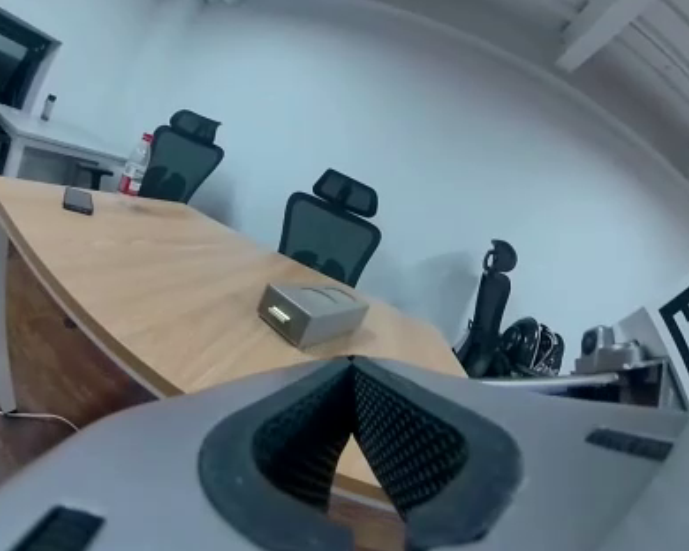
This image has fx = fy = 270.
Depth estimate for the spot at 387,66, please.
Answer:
The depth of the spot at 387,66 is 5.0 ft.
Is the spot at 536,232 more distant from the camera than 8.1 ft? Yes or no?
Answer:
no
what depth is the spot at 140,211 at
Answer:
From the lens, the spot at 140,211 is about 2.3 ft away.
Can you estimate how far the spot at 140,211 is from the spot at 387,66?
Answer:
The real-world distance between the spot at 387,66 and the spot at 140,211 is approximately 5.9 ft.
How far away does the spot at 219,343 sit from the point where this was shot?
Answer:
The spot at 219,343 lies at roughly 1.2 ft from the camera.
